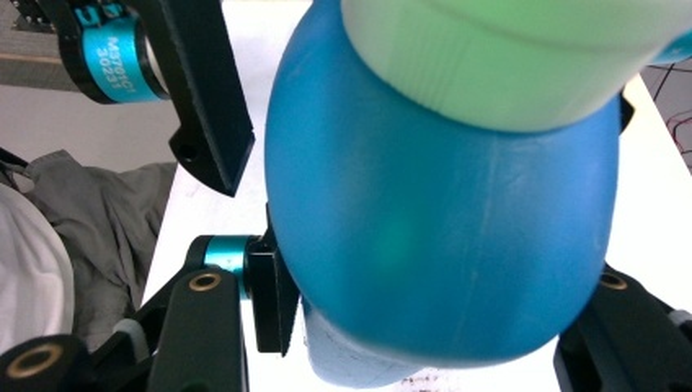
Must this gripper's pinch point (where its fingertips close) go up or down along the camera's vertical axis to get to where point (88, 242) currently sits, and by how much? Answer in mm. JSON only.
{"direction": "down", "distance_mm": 38}

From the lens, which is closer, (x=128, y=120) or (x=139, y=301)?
(x=139, y=301)

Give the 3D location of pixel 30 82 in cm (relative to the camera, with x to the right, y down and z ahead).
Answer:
(-117.2, -42.7, 131.1)

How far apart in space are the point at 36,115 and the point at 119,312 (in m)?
1.305

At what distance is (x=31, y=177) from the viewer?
357 mm

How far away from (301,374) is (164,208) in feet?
0.769

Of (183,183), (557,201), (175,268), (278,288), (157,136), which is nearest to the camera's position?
(557,201)

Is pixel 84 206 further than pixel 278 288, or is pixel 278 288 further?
pixel 84 206

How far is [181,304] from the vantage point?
6.1 cm

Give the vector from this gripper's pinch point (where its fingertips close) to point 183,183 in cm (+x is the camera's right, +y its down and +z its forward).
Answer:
(-17.2, -2.2, 24.6)

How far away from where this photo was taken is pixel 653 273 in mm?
339

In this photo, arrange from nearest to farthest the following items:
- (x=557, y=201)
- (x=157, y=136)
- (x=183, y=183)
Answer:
(x=557, y=201) < (x=183, y=183) < (x=157, y=136)

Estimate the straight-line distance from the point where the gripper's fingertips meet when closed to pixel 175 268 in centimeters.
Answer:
26.8

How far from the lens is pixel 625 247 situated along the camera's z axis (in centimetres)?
35.1

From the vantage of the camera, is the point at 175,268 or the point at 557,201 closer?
the point at 557,201

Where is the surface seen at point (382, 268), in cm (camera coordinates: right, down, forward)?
(0.5, 0.9, 4.7)

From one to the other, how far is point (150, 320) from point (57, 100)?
1.613 m

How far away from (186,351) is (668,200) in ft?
1.647

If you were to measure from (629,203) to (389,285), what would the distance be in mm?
444

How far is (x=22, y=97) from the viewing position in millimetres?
1277

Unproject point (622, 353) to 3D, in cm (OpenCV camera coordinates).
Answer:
(4.1, 2.3, 5.2)

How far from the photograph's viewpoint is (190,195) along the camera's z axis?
353 mm

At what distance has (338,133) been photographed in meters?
0.046

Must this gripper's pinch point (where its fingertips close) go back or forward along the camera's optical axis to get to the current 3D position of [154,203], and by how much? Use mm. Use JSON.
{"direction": "forward", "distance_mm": 276}

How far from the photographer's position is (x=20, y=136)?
119.7 cm

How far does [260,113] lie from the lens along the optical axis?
0.403 m

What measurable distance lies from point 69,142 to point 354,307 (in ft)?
4.875
